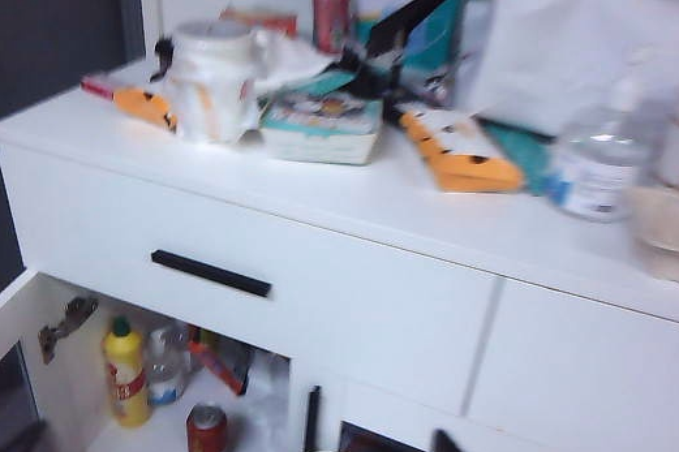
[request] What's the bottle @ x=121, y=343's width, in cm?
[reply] 6.0 cm.
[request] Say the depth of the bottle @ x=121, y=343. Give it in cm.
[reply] 98.5 cm.
